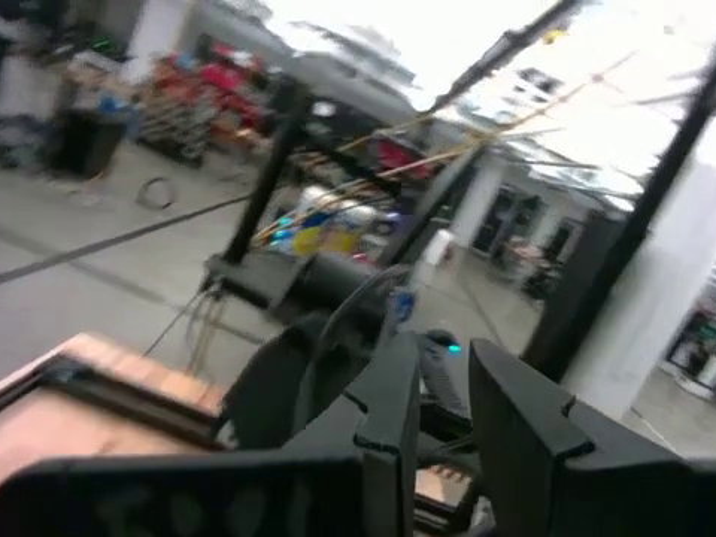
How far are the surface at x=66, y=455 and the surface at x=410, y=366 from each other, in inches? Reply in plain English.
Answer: In the real scene, the surface at x=66, y=455 and the surface at x=410, y=366 are separated by 30.1 in, point to point.
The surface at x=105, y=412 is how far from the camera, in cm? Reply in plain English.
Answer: Along the camera's viewing axis, the surface at x=105, y=412 is 79.1 cm out.
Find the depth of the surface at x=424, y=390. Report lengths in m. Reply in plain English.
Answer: In this image, the depth of the surface at x=424, y=390 is roughly 1.089 m.
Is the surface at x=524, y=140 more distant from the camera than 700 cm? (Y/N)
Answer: N
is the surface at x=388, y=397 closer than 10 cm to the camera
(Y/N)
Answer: Y
